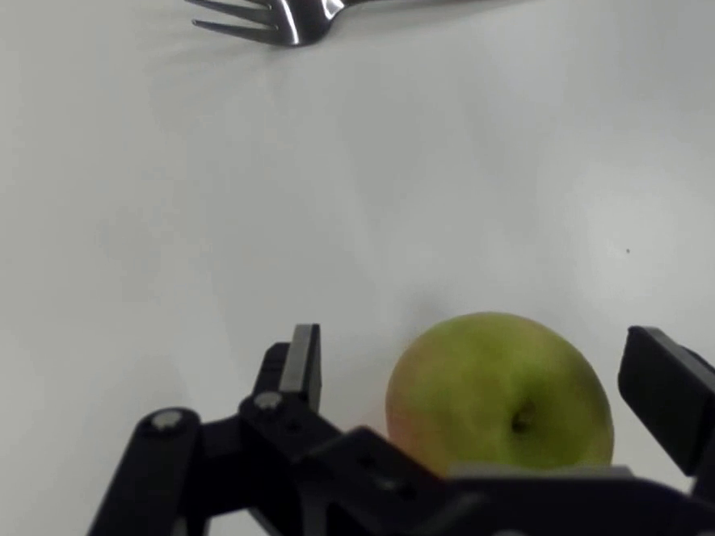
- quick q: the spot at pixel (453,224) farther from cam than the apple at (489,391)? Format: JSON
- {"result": true}
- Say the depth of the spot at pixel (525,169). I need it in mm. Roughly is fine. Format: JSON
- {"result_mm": 236}
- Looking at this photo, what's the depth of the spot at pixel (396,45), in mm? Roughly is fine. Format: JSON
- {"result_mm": 236}
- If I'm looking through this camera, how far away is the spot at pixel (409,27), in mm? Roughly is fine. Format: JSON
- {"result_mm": 239}
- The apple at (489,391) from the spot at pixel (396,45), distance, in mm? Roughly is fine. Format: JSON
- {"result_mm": 157}
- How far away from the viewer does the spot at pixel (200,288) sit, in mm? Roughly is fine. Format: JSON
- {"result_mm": 206}
